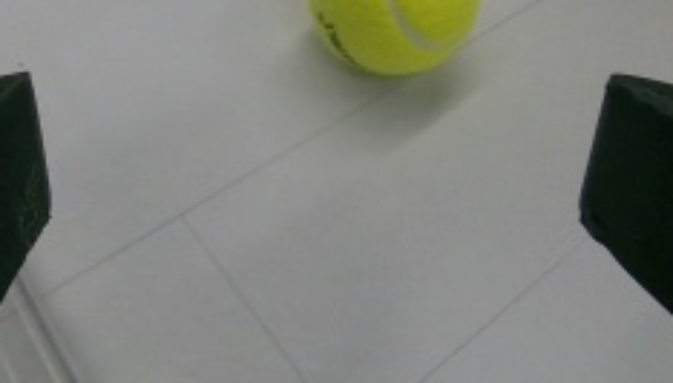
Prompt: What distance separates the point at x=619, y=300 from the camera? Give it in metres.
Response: 0.222

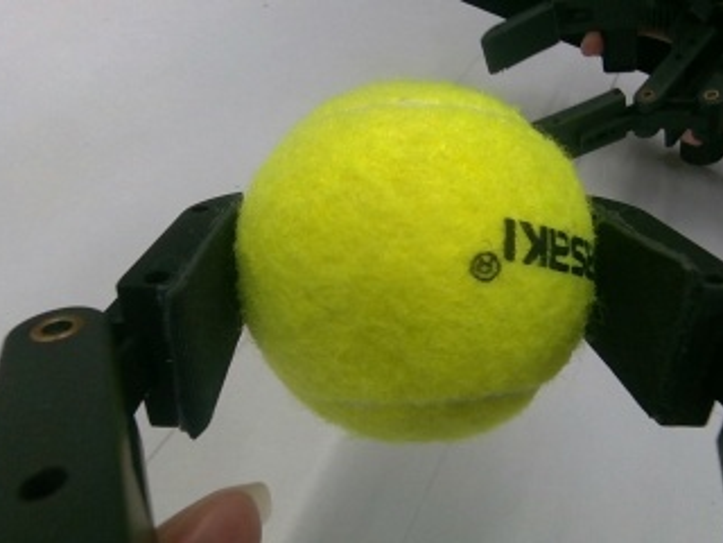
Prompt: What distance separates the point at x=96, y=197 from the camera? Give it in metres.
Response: 0.238

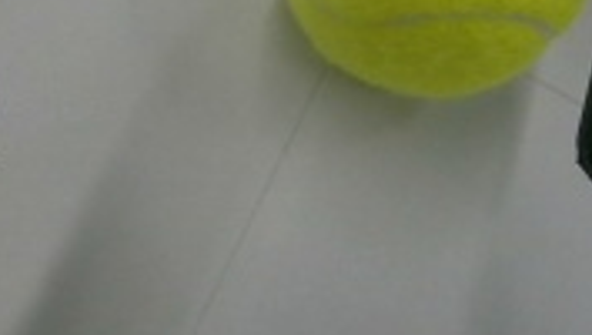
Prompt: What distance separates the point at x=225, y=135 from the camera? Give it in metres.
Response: 0.166

